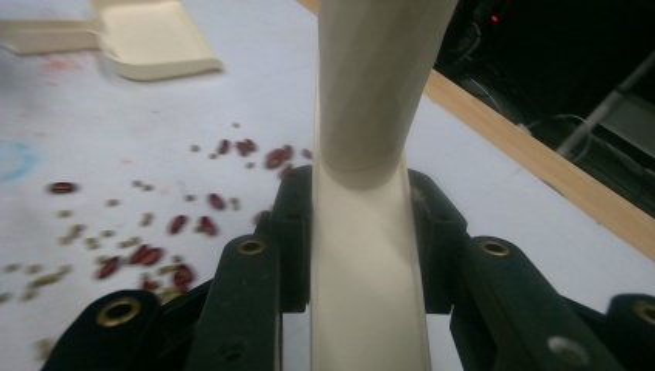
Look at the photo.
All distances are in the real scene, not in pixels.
Input: How far do you reckon pixel (x=164, y=56) is from pixel (x=241, y=194)? A rough figure will do. Reply in plain English.
Output: The segment joining pixel (x=164, y=56) and pixel (x=241, y=194) has a length of 205 mm.
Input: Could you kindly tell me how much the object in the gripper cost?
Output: Sorry, the photo can't show that.
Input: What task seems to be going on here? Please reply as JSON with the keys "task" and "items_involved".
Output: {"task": "probably sweeping up scattered beans", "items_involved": ["beans", "dustpan", "cream-coloured tool held in the gripper"]}
Input: What's the camera's distance to the brush handle at pixel (x=371, y=192)? A rough figure will do. Reply in plain English.
Output: From the lens, the brush handle at pixel (x=371, y=192) is about 93 mm away.
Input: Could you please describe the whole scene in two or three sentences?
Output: A black gripper is holding a cream-coloured, handle-like object above a white surface with some faint marks on it. Dark red and small greenish beans are scattered on the surface, and a cream dustpan lies at the upper left. A wooden edge runs along the right side, with a dark area and some cables beyond it.
Input: Can you tell how far pixel (x=547, y=78) is from the camera? A rough figure will do. Reply in plain English.
Output: From the look of it, pixel (x=547, y=78) is 1474 mm from the camera.
